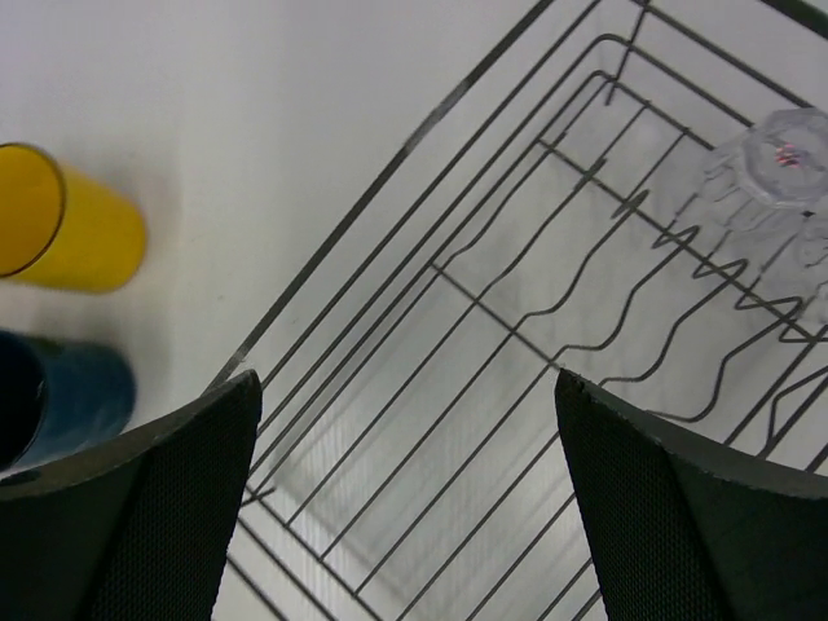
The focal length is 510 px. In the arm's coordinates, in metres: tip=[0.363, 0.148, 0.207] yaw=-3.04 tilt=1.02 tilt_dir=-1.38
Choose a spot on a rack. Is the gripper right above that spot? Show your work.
Rack: pixel (409, 497)
Where the gripper would land: (446, 385)
Error right in the picture ≈ -0.025 m
Error up in the picture ≈ -0.073 m
Picture right, in the arm's axes = (cos(yaw), sin(yaw)) = (cos(-3.04), sin(-3.04)) = (-0.995, -0.101)
Picture up, in the arm's axes = (-sin(yaw), cos(yaw)) = (0.101, -0.995)
Move = error right × picture right + error up × picture up = -0.025 × (-0.995, -0.101) + (-0.073) × (0.101, -0.995) = (0.018, 0.075) m
Goal = tip + move = (0.363, 0.148) + (0.018, 0.075) = (0.381, 0.223) m
Length of the move = √(0.018² + 0.075²) = 0.077 m
Lined up (within 0.02 m)? 0.077 ≥ 0.02, so no
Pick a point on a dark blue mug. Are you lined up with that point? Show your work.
Dark blue mug: pixel (67, 391)
Where the gripper would land: (446, 385)
Error right in the picture ≈ -0.227 m
Error up in the picture ≈ -0.004 m
Picture right, in the arm's axes = (cos(yaw), sin(yaw)) = (cos(-3.04), sin(-3.04)) = (-0.995, -0.101)
Picture up, in the arm's axes = (-sin(yaw), cos(yaw)) = (0.101, -0.995)
Move = error right × picture right + error up × picture up = -0.227 × (-0.995, -0.101) + (-0.004) × (0.101, -0.995) = (0.225, 0.027) m
Goal = tip + move = (0.363, 0.148) + (0.225, 0.027) = (0.588, 0.175) m
Length of the move = √(0.225² + 0.027²) = 0.227 m
Lined up (within 0.02 m)? 0.227 ≥ 0.02, so no
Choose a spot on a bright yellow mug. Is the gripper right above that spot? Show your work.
Bright yellow mug: pixel (70, 233)
Where the gripper would land: (446, 385)
Error right in the picture ≈ -0.229 m
Error up in the picture ≈ 0.094 m
Picture right, in the arm's axes = (cos(yaw), sin(yaw)) = (cos(-3.04), sin(-3.04)) = (-0.995, -0.101)
Picture up, in the arm's axes = (-sin(yaw), cos(yaw)) = (0.101, -0.995)
Move = error right × picture right + error up × picture up = -0.229 × (-0.995, -0.101) + 0.094 × (0.101, -0.995) = (0.237, -0.070) m
Goal = tip + move = (0.363, 0.148) + (0.237, -0.070) = (0.600, 0.078) m
Length of the move = √(0.237² + (-0.070)²) = 0.247 m
Lined up (within 0.02 m)? 0.247 ≥ 0.02, so no
